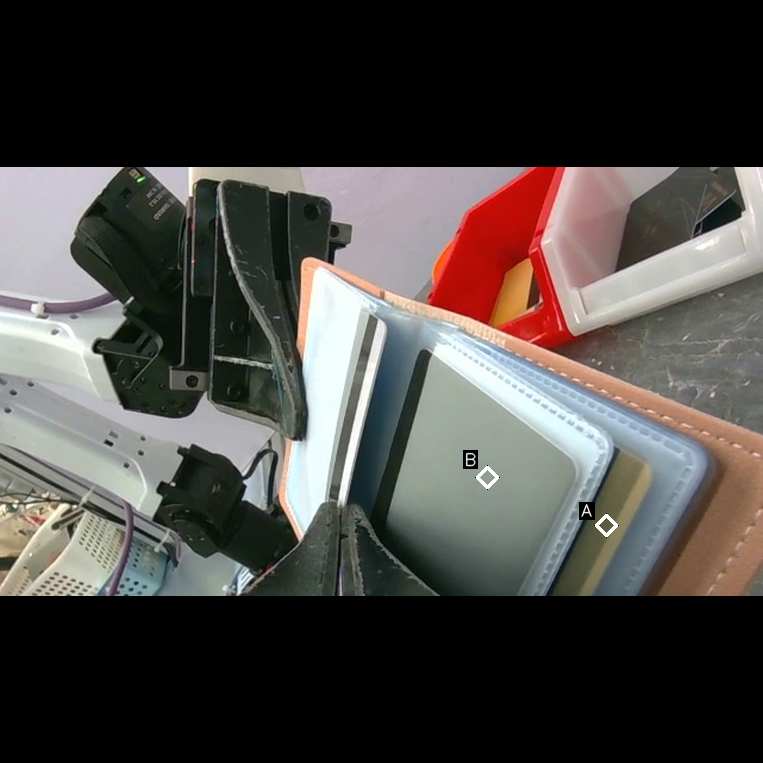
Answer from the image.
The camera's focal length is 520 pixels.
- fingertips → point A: 0.082m
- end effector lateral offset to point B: 0.030m to the right
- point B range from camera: 0.103m
